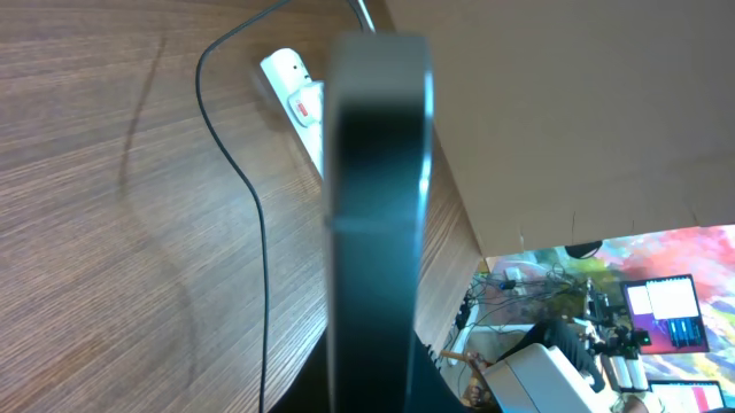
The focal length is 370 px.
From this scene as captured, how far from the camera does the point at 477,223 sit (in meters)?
0.952

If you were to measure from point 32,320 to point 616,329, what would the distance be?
215.8 cm

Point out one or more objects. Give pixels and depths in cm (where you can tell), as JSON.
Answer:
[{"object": "black cable", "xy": [261, 218]}, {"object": "phone", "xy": [379, 207], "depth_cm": 4.8}]

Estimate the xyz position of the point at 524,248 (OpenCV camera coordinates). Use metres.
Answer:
(0.387, 0.101, 0.922)

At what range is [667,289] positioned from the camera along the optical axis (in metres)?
2.071

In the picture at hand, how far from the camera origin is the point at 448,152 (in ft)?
2.967

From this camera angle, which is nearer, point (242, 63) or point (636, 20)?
point (242, 63)

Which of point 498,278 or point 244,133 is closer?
point 244,133

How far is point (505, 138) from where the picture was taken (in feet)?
2.709

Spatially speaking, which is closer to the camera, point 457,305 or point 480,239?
point 457,305

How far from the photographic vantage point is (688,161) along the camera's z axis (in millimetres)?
695

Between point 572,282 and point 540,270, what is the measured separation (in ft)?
0.652

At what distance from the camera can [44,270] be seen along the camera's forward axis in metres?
0.284

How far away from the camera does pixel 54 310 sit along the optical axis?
28.4cm

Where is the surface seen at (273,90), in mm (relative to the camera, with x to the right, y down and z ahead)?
(-129, -161, 506)

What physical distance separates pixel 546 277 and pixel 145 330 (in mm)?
2524

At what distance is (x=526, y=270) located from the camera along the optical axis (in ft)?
8.117

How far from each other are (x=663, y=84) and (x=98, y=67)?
84.8cm
